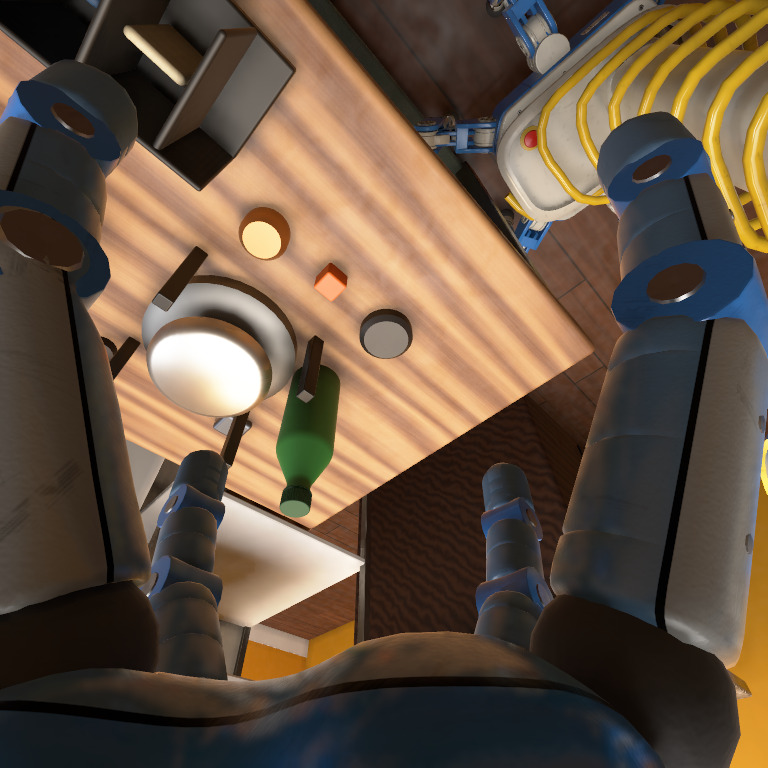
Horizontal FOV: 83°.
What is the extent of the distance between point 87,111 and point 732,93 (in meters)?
0.681

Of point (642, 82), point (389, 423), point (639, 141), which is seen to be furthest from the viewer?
point (642, 82)

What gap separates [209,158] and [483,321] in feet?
1.147

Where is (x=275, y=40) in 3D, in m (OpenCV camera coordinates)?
(-0.093, -0.293, 0.369)

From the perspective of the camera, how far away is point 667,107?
678 mm

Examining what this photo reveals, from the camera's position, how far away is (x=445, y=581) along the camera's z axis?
4.819ft

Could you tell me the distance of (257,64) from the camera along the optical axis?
36.7 cm

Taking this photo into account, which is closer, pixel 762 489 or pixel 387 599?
pixel 387 599

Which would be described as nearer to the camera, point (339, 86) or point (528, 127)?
point (339, 86)

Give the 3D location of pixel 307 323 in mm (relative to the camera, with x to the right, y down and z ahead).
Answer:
(-98, -77, 551)

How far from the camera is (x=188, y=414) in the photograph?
0.653 meters

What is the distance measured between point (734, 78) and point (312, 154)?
1.602 ft

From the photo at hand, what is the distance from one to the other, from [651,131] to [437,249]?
0.414 metres

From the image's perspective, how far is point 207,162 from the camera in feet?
1.207

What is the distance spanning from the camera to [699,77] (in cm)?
55.2

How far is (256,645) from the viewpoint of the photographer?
10.281 ft

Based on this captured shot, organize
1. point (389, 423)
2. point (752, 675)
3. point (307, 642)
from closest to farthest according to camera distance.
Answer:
point (389, 423) → point (752, 675) → point (307, 642)

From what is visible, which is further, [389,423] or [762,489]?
[762,489]

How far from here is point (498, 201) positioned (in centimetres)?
127.8

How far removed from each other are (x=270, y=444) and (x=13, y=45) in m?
0.525

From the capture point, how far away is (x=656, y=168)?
8.0 cm

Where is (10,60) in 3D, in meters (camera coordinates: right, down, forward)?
(-0.325, -0.282, 0.376)

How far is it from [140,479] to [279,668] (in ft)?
9.815
